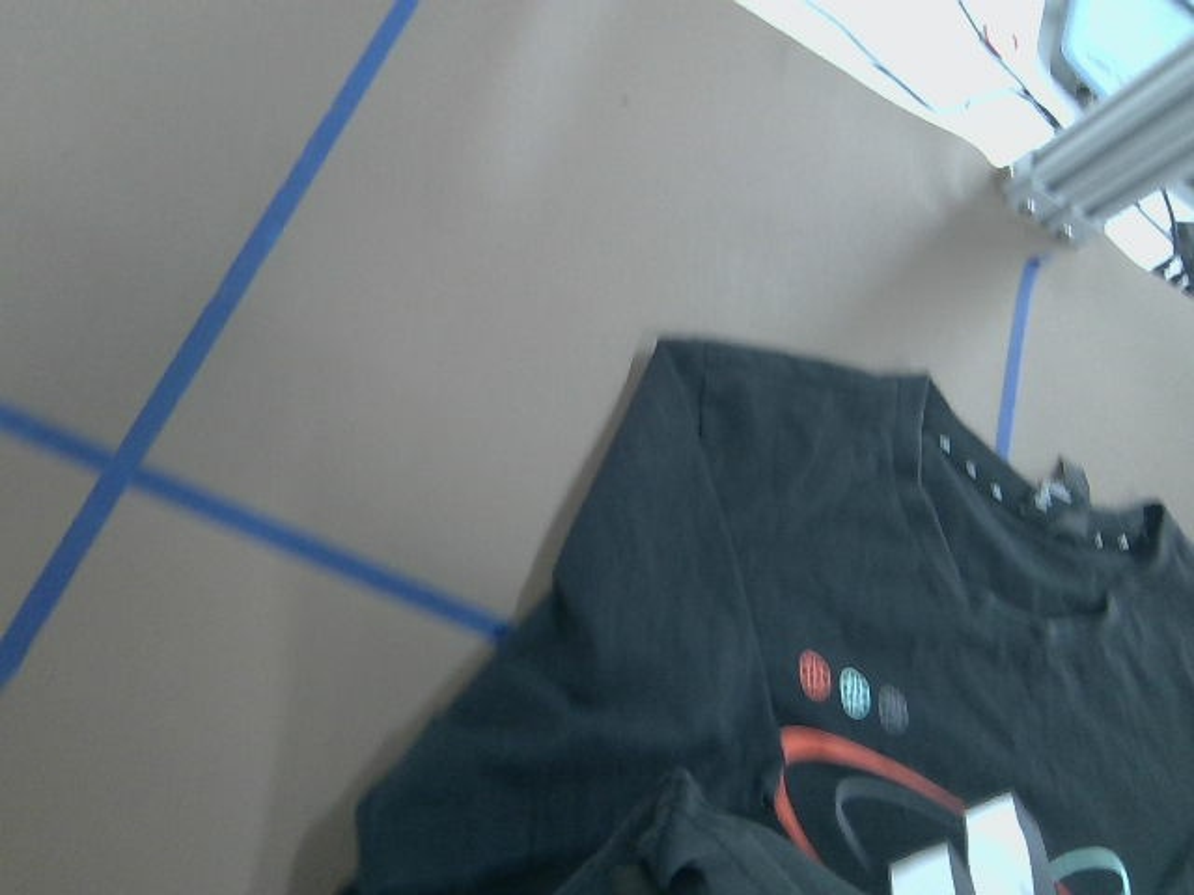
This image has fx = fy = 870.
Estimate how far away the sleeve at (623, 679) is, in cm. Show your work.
Actual size ~ 13.1 cm
Endpoints: (528, 618), (774, 777)
Size in pixels = sqrt((774 - 528)**2 + (777 - 618)**2) = 293 px
Distance from the camera = focal length * actual size / size in pixels = 870 * 13.1 / 293 = 38.9 cm
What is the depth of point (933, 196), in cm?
53.7
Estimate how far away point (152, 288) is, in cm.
35.0
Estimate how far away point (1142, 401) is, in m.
0.556
